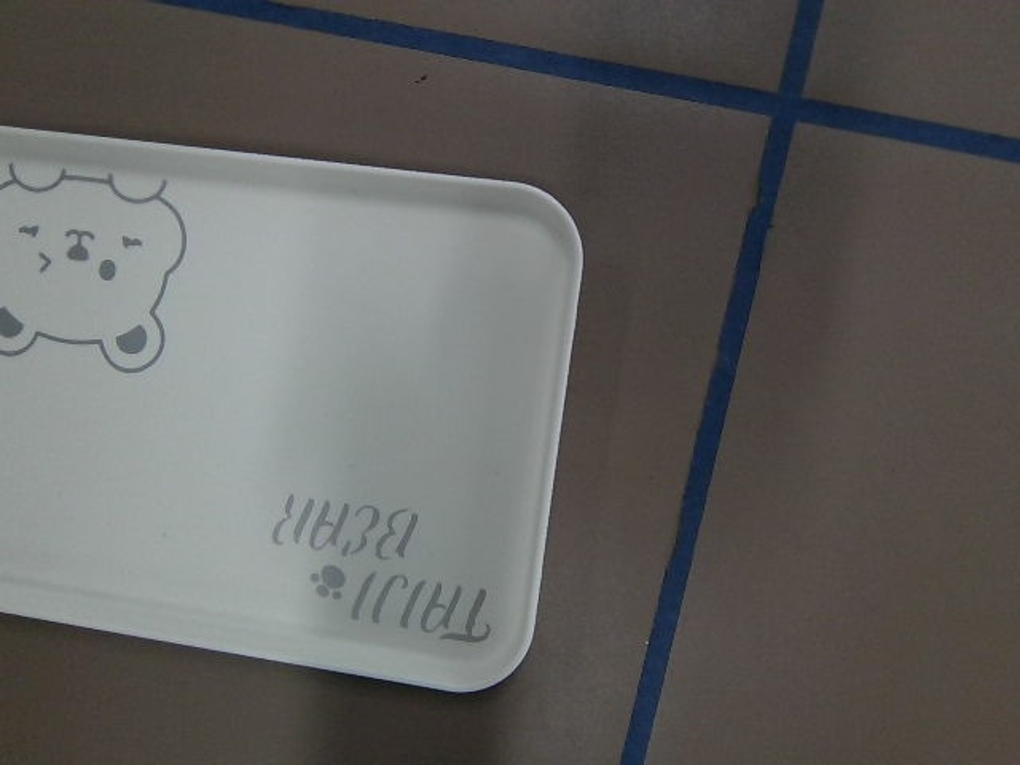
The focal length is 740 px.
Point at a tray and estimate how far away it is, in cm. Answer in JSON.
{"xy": [284, 370], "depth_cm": 33.6}
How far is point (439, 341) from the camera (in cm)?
32.9
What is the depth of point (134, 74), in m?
0.34
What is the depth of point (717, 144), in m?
0.32
